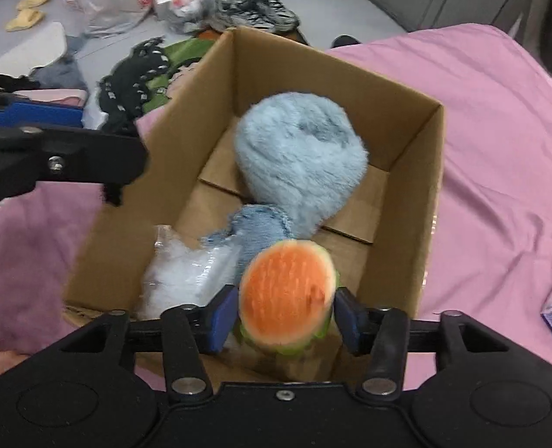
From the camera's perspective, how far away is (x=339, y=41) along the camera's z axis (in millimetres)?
964

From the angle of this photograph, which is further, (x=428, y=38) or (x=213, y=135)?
(x=428, y=38)

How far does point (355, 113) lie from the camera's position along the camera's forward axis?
0.721ft

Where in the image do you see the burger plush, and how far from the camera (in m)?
(288, 291), 0.130 m

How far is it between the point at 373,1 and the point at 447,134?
1.30 m

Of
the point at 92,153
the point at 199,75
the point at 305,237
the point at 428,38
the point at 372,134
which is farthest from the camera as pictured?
the point at 428,38

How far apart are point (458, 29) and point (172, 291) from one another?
522 mm

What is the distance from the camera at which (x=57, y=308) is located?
0.643 ft

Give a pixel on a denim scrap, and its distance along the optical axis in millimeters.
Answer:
[250, 228], 197 millimeters

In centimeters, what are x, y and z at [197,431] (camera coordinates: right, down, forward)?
(-1.3, 3.5, 4.6)

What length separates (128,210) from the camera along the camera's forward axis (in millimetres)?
160

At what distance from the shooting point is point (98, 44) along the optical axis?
2.996 feet

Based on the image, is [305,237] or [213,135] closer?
[305,237]

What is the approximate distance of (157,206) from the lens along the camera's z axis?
19.2cm

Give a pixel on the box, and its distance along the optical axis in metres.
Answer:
[433, 207], 0.154 metres

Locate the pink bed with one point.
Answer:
[515, 146]

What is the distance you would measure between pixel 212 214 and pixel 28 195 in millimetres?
172

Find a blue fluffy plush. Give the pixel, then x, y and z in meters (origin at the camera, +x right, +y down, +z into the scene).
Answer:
(298, 159), at (0.013, -0.037, 0.183)

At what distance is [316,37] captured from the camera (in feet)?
3.32

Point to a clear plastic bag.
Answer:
(185, 276)

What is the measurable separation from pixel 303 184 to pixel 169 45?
3.287 feet

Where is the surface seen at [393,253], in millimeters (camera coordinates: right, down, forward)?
(71, 18, 189)

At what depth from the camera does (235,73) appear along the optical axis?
22.3 centimetres
